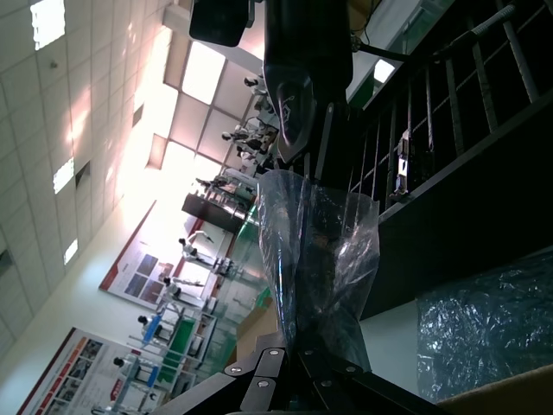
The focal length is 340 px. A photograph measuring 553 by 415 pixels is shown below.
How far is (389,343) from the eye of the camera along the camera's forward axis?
0.523 meters

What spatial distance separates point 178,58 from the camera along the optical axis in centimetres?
760.1

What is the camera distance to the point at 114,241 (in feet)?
25.860

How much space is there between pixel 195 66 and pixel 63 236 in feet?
14.894

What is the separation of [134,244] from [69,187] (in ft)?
7.705

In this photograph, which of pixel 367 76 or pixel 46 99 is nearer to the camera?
pixel 367 76

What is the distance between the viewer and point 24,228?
5161 millimetres

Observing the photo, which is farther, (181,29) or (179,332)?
(181,29)

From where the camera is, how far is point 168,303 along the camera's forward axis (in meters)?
6.812

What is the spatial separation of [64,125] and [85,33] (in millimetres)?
1385

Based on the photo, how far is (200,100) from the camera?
8.074 m

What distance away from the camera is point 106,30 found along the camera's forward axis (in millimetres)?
5179

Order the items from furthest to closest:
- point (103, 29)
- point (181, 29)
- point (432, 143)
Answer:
point (181, 29) > point (103, 29) > point (432, 143)

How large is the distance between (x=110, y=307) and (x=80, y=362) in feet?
3.881

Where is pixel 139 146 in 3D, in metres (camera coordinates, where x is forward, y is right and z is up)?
(8.467, -3.378, 1.492)

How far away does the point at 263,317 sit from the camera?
4.012ft

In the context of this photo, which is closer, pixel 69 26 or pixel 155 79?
pixel 69 26

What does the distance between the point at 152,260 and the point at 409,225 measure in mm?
8176

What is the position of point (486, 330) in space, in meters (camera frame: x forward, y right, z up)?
(0.350, 0.222, -0.130)

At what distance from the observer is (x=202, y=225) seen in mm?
8646

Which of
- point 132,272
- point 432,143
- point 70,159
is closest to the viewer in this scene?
point 432,143

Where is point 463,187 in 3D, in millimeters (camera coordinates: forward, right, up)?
(313, 176, 18)

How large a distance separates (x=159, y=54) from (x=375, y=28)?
6748 mm
